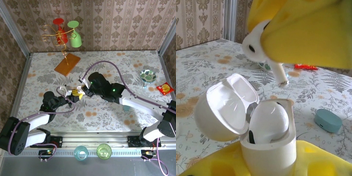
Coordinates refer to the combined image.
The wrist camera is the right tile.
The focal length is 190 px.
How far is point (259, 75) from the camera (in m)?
0.588
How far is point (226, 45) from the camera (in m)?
0.787
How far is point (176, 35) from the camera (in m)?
0.659
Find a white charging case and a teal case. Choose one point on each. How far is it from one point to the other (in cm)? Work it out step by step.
White charging case: pixel (269, 161), depth ≈ 6.4 cm
Teal case: pixel (328, 120), depth ≈ 39.5 cm
Offset across the image ≈ 13.2 cm
Depth offset = 39.5 − 6.4 = 33.1 cm
Straight-line distance = √(offset across the image² + depth offset²) = √(13.2² + 33.1²) = 35.6 cm
